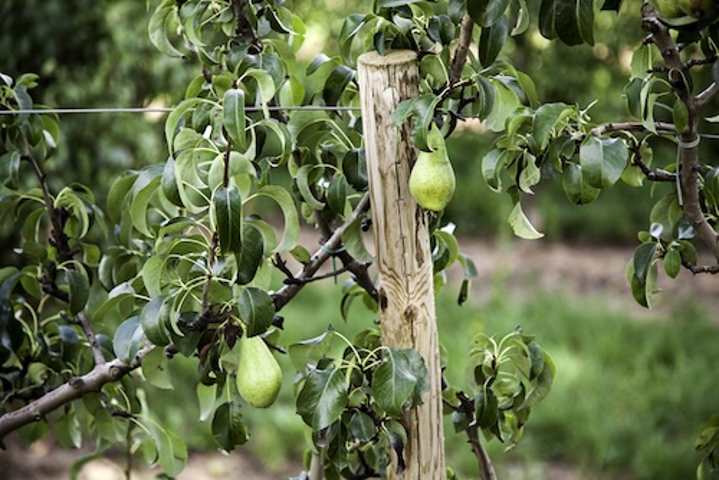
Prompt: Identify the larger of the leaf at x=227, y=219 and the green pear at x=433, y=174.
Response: the green pear

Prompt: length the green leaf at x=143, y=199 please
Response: approximately 0.08 meters

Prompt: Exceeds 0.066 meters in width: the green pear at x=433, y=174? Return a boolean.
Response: false

